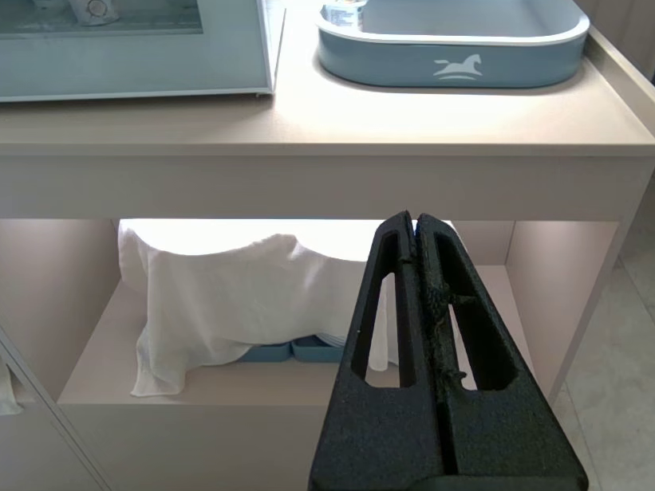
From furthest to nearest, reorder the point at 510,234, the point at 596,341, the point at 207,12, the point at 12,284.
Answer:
the point at 596,341 > the point at 510,234 > the point at 12,284 > the point at 207,12

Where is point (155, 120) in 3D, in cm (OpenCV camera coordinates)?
(-18.0, -13.1, 57.3)

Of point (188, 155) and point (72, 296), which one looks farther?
point (72, 296)

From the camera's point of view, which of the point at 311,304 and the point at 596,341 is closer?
the point at 311,304

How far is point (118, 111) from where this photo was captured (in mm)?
591

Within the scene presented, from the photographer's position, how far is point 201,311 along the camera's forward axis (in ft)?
2.778

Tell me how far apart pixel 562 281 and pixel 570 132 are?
1.006 feet

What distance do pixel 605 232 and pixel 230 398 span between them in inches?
24.73

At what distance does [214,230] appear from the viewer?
823 mm

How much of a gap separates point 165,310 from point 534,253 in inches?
24.51

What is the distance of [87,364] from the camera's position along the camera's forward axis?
0.951 metres

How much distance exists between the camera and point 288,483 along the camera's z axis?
106.5 cm

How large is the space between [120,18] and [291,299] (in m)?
0.440

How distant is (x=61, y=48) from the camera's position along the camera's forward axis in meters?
0.565

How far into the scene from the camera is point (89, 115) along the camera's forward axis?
0.586m

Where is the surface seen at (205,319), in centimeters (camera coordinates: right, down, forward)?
(-19.4, 11.9, 85.4)

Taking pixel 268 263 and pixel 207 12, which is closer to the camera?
pixel 207 12

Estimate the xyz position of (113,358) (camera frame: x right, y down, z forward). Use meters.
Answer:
(-0.377, 0.201, 0.956)

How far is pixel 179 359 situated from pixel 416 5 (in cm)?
69.8

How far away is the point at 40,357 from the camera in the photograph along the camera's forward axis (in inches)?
33.92

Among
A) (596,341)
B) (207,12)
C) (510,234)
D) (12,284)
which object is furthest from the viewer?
(596,341)

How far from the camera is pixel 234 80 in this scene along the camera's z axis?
1.902 ft

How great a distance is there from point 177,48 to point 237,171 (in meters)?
0.140
